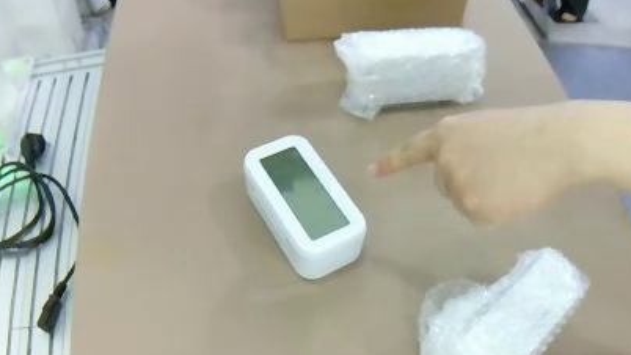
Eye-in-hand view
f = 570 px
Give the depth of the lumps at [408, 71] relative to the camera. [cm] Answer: roughly 61.1 centimetres
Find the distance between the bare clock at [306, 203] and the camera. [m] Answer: roughly 0.518 metres
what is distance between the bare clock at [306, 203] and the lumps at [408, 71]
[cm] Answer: roughly 20.9 centimetres
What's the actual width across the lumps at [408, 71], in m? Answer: roughly 0.086 metres
